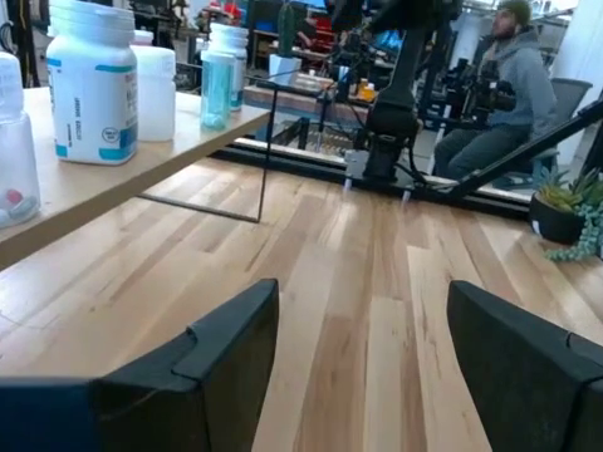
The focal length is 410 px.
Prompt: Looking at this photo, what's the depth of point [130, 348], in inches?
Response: 12.3 in

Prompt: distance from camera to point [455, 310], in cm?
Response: 9.7 cm

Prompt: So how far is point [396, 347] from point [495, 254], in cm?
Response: 28.4 cm

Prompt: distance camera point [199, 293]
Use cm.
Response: 38.7 cm

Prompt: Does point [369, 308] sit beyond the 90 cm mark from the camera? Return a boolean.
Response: false

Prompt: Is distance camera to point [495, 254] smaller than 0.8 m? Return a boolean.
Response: true

